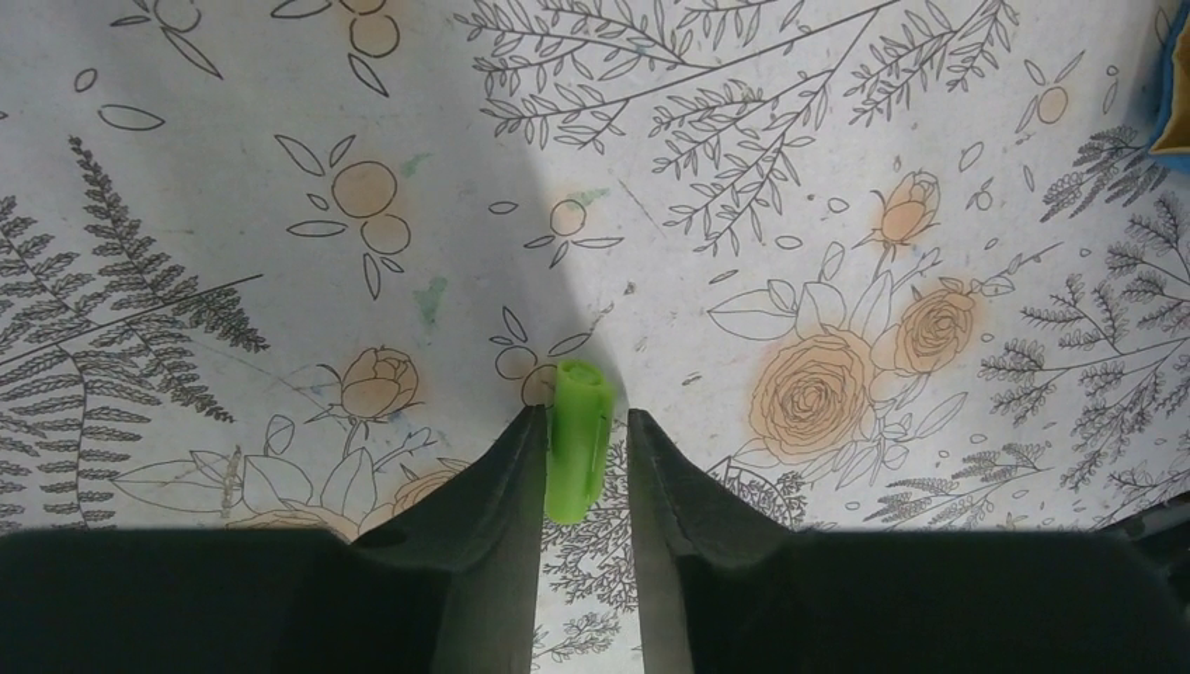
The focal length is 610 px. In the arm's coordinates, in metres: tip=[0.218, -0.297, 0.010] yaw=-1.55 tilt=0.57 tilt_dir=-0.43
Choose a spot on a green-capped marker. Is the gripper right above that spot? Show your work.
Green-capped marker: pixel (584, 393)
Where the gripper would land: (589, 419)
Offset right in the picture ~ -0.002 m
Offset up in the picture ~ 0.008 m
Picture right, in the arm's axes = (cos(yaw), sin(yaw)) = (cos(-1.55), sin(-1.55)) = (0.021, -1.000)
Picture up, in the arm's axes = (-sin(yaw), cos(yaw)) = (1.000, 0.021)
Move = offset right * picture right + offset up * picture up = -0.002 * (0.021, -1.000) + 0.008 * (1.000, 0.021) = (0.008, 0.002) m
New position = tip + move = (0.218, -0.297) + (0.008, 0.002) = (0.226, -0.295) m
Distance to move = sqrt(0.008**2 + 0.002**2) = 0.008 m
Lined up (within 0.02 m)? 0.008 < 0.02, so yes
